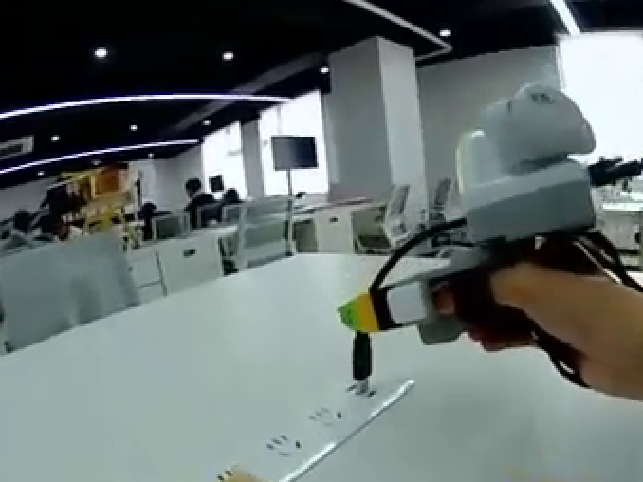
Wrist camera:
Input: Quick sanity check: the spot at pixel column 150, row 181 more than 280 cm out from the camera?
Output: Yes
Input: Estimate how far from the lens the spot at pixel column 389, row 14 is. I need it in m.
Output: 3.46 m
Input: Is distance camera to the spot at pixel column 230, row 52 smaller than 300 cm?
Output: No
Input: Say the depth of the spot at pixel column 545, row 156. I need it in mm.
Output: 166 mm
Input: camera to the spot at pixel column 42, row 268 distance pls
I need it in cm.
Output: 99 cm
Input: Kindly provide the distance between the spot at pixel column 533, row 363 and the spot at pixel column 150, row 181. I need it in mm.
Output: 6886 mm
